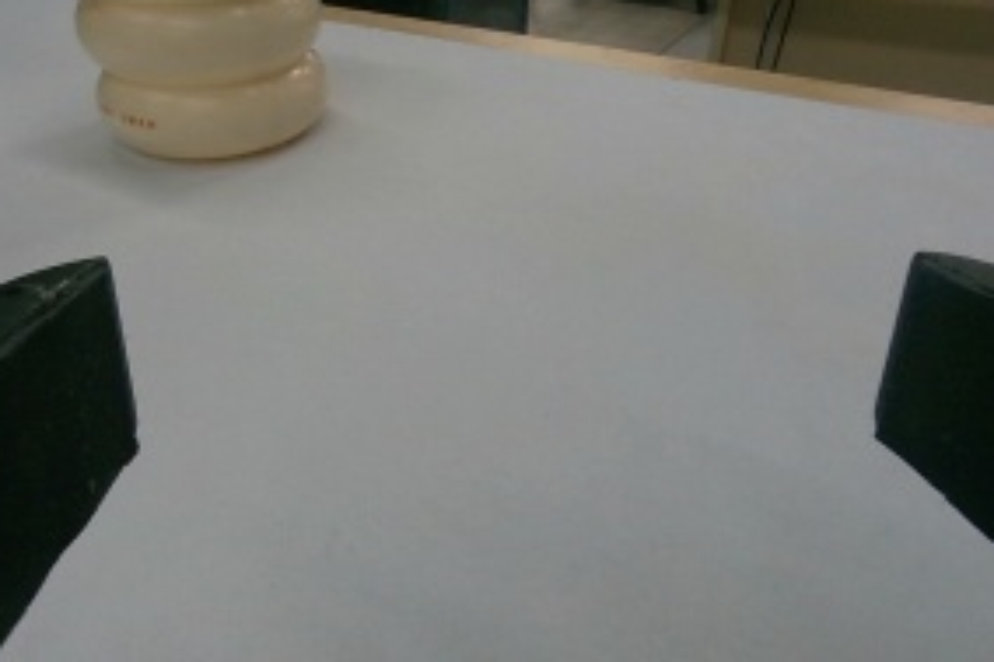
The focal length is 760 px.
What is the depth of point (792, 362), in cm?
21.6
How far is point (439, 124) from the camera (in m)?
0.365
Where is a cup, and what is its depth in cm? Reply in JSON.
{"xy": [201, 22], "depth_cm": 29.4}
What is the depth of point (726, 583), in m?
0.157
